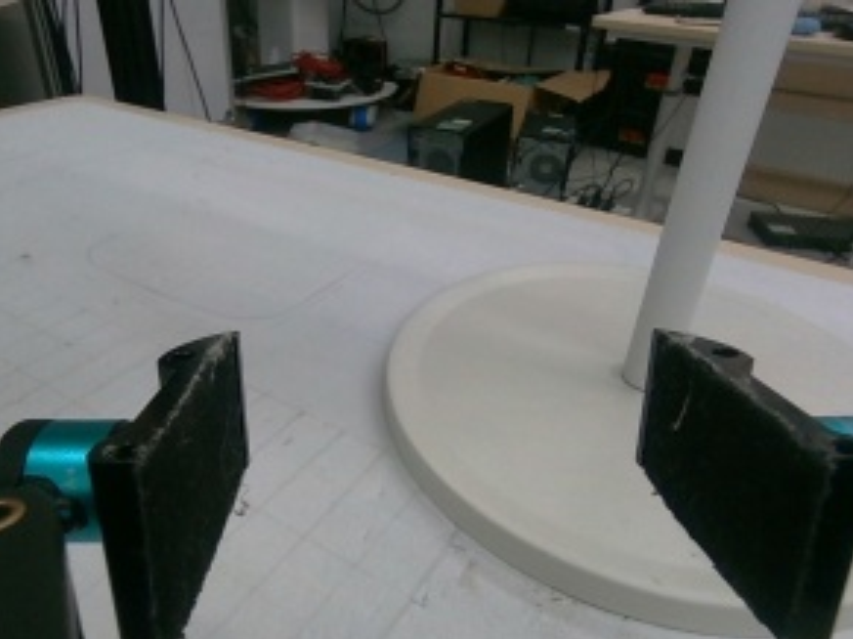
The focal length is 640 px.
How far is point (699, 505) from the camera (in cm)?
9.2
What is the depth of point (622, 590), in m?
0.176
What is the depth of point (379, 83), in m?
2.987
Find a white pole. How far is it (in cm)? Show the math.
Position in the image: (754, 30)
Endpoints: (678, 181), (731, 198)
Size in the image = sqrt((731 - 678)**2 + (198 - 181)**2) = 56 px
Real size ~ 1.7 cm
Depth = focal length * real size / size in the image = 640 * 1.7 / 56 = 19.4 cm
